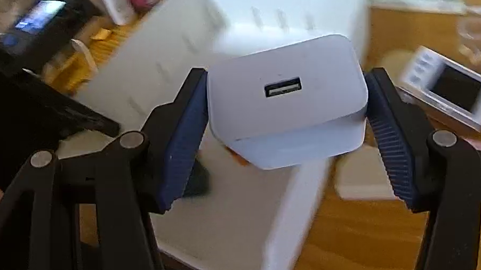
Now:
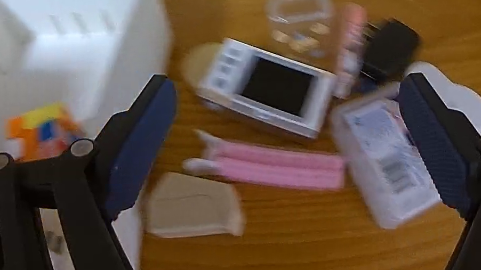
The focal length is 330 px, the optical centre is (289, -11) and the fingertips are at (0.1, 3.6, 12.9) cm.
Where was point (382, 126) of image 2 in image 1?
out of view
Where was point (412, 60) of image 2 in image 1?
out of view
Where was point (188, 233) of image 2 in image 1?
[366, 196]
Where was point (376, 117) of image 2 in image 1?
out of view
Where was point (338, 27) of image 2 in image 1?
out of view
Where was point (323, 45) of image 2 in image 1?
out of view
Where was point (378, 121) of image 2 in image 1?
out of view
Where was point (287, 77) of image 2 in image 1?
[464, 82]
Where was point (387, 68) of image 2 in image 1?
out of view
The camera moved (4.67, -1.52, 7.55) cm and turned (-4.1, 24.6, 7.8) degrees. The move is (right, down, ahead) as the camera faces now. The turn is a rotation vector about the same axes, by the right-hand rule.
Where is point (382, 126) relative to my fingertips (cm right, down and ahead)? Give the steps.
In image 1: out of view, so can't triangulate
Estimated depth ≈ 19.4 cm
Right of the camera ≈ 6.0 cm
Down from the camera ≈ 8.9 cm
From the fingertips = (right, down, depth) - fingertips = (6.0, 8.9, 19.4) - (0.1, 3.6, 12.9) = (5.9, 5.3, 6.5) cm
Is that point where the fingertips would close? no
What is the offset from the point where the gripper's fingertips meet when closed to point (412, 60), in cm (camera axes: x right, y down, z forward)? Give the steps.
In image 1: out of view, so can't triangulate
Estimated depth ≈ 26.4 cm
Right of the camera ≈ 10.5 cm
Down from the camera ≈ 6.1 cm
From the fingertips = (right, down, depth) - fingertips = (10.5, 6.1, 26.4) - (0.1, 3.6, 12.9) = (10.4, 2.5, 13.5) cm
Is that point where the fingertips would close? no
